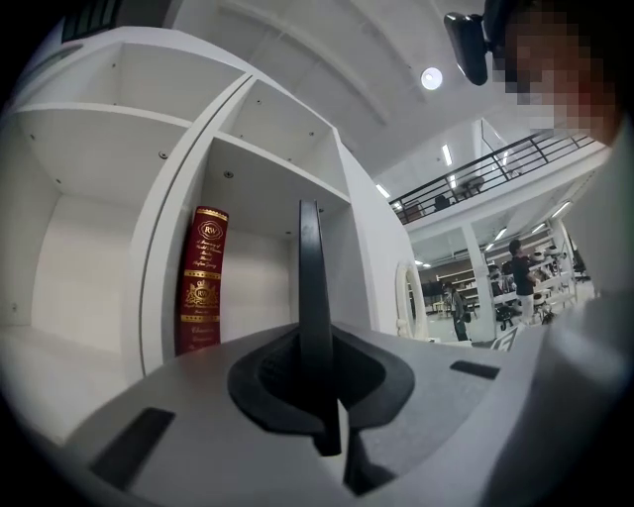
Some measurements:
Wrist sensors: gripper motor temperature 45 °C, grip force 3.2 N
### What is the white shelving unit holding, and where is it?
A dark red book with gold decoration is in one of the unit's lower compartments, next to the vertical divider.

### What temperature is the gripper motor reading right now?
45 °C

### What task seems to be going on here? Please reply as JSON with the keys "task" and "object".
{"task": "picking up or placing an item at a shelf", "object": "book"}

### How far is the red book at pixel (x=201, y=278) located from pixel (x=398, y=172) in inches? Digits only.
214.3

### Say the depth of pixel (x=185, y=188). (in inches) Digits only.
4.1

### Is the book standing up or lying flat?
The book is standing upright.

